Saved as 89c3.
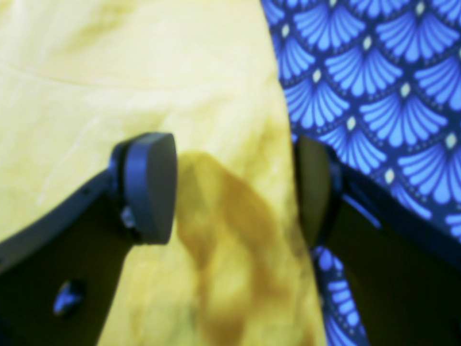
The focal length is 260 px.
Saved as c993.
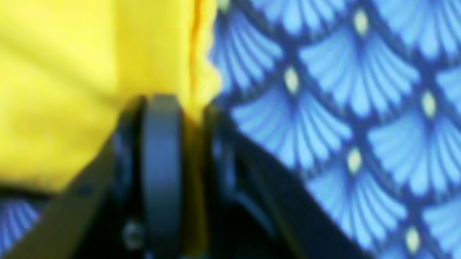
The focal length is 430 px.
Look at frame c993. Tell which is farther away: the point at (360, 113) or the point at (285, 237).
The point at (360, 113)
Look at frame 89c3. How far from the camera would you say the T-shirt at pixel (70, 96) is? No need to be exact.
Around 14 centimeters
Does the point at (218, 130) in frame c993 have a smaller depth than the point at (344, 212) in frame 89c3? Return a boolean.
False
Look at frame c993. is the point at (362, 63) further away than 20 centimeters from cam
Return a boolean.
False
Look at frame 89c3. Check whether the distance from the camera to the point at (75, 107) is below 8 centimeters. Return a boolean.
False
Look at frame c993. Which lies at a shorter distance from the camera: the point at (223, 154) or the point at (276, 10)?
The point at (223, 154)
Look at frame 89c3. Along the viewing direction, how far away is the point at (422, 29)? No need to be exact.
Around 12 centimeters
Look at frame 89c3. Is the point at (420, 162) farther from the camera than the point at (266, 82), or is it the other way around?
The point at (266, 82)
